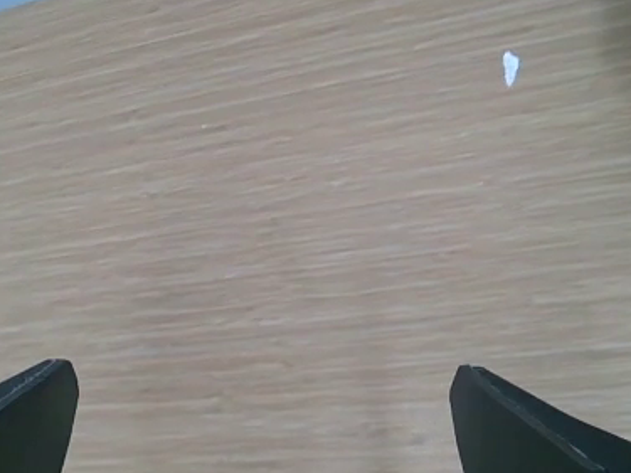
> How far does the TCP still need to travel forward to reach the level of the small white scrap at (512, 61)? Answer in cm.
About 36.0 cm.
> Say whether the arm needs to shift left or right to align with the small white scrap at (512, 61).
For the small white scrap at (512, 61), it's right.
